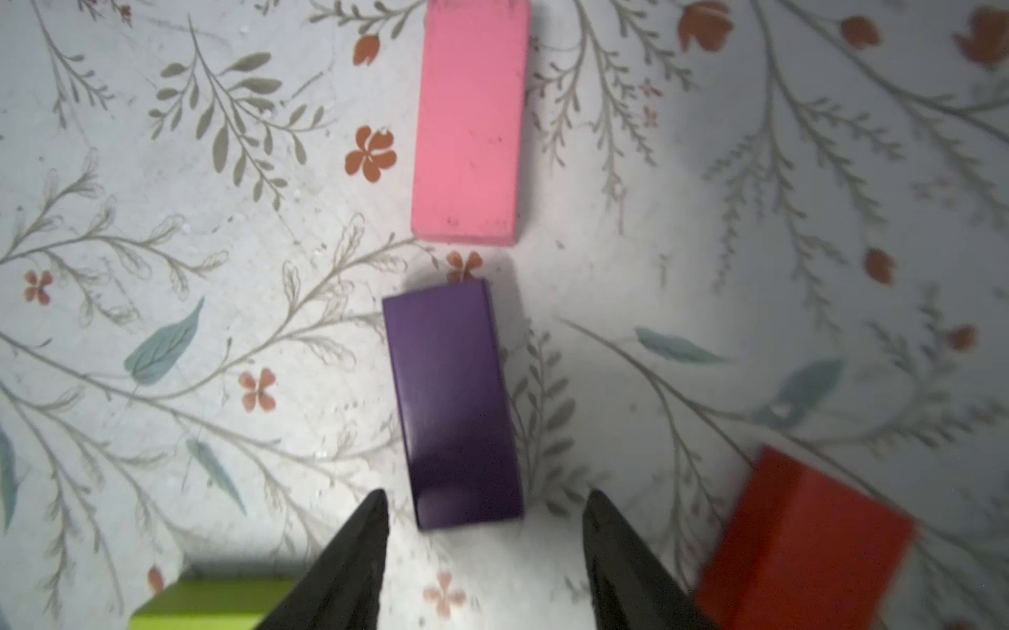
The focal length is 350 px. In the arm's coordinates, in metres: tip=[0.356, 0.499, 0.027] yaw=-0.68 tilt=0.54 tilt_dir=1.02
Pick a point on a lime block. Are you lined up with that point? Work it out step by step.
Lime block: at (213, 606)
Where the gripper would land: (491, 510)
Error right in the image ≈ -0.079 m
Error up in the image ≈ -0.029 m
Image right, in the arm's axes = (cos(yaw), sin(yaw)) = (cos(-0.68), sin(-0.68)) = (0.778, -0.629)
Image up, in the arm's axes = (-sin(yaw), cos(yaw)) = (0.629, 0.778)
Move = error right × image right + error up × image up = -0.079 × (0.778, -0.629) + (-0.029) × (0.629, 0.778) = (-0.080, 0.027) m
New position = tip + move = (0.356, 0.499) + (-0.080, 0.027) = (0.276, 0.526) m
Length of the move = √((-0.080)² + 0.027²) = 0.084 m
Lined up (within 0.02 m)? 0.084 ≥ 0.02, so no
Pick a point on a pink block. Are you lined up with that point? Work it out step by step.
Pink block: at (469, 119)
Where the gripper would land: (491, 510)
Error right in the image ≈ -0.005 m
Error up in the image ≈ 0.095 m
Image right, in the arm's axes = (cos(yaw), sin(yaw)) = (cos(-0.68), sin(-0.68)) = (0.778, -0.629)
Image up, in the arm's axes = (-sin(yaw), cos(yaw)) = (0.629, 0.778)
Move = error right × image right + error up × image up = -0.005 × (0.778, -0.629) + 0.095 × (0.629, 0.778) = (0.056, 0.077) m
New position = tip + move = (0.356, 0.499) + (0.056, 0.077) = (0.412, 0.576) m
Length of the move = √(0.056² + 0.077²) = 0.095 m
Lined up (within 0.02 m)? 0.095 ≥ 0.02, so no
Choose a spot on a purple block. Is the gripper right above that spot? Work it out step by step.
Purple block: at (456, 407)
Where the gripper would land: (491, 510)
Error right in the image ≈ -0.009 m
Error up in the image ≈ 0.027 m
Image right, in the arm's axes = (cos(yaw), sin(yaw)) = (cos(-0.68), sin(-0.68)) = (0.778, -0.629)
Image up, in the arm's axes = (-sin(yaw), cos(yaw)) = (0.629, 0.778)
Move = error right × image right + error up × image up = -0.009 × (0.778, -0.629) + 0.027 × (0.629, 0.778) = (0.010, 0.027) m
New position = tip + move = (0.356, 0.499) + (0.010, 0.027) = (0.366, 0.526) m
Length of the move = √(0.010² + 0.027²) = 0.029 m
Lined up (within 0.02 m)? 0.029 ≥ 0.02, so no
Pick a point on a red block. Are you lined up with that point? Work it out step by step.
Red block: at (803, 539)
Where the gripper would land: (491, 510)
Error right in the image ≈ 0.075 m
Error up in the image ≈ -0.001 m
Image right, in the arm's axes = (cos(yaw), sin(yaw)) = (cos(-0.68), sin(-0.68)) = (0.778, -0.629)
Image up, in the arm's axes = (-sin(yaw), cos(yaw)) = (0.629, 0.778)
Move = error right × image right + error up × image up = 0.075 × (0.778, -0.629) + (-0.001) × (0.629, 0.778) = (0.058, -0.048) m
New position = tip + move = (0.356, 0.499) + (0.058, -0.048) = (0.414, 0.451) m
Length of the move = √(0.058² + (-0.048)²) = 0.075 m
Lined up (within 0.02 m)? 0.075 ≥ 0.02, so no
